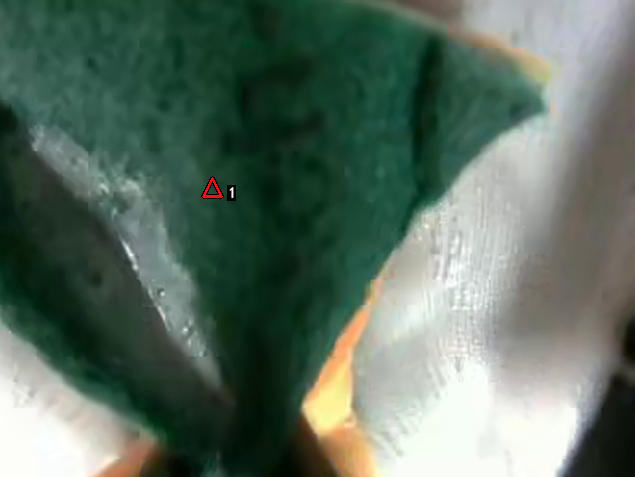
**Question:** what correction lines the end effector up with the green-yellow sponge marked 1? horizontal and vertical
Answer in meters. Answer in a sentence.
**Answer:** Relative to where the gripper currently aims, the green-yellow sponge marked 1 lies 0.004 m to the left and 0.042 m up.

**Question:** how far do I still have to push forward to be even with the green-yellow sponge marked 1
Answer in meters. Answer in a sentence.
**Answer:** Only counting the approach direction, the green-yellow sponge marked 1 is forward of the fingertip plane by 0.009 m.

